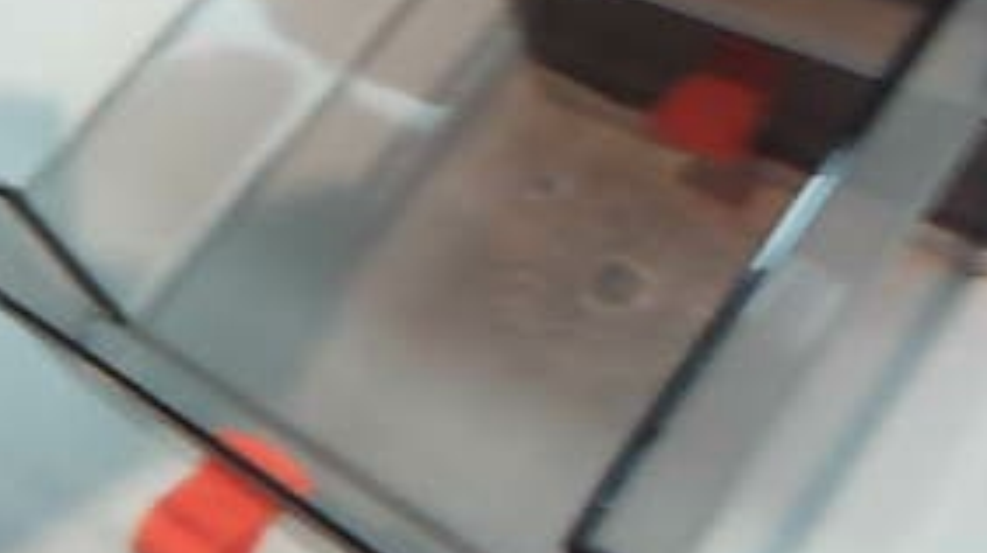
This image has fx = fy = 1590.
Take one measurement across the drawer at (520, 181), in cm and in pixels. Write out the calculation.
Physical size ≈ 12.0 cm
Opposite edges: (187, 7), (820, 338)
Size in pixels = √((820 - 187)² + (338 - 7)²) = 714 px
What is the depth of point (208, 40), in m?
0.286
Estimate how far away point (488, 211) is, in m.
0.348
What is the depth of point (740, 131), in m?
0.304
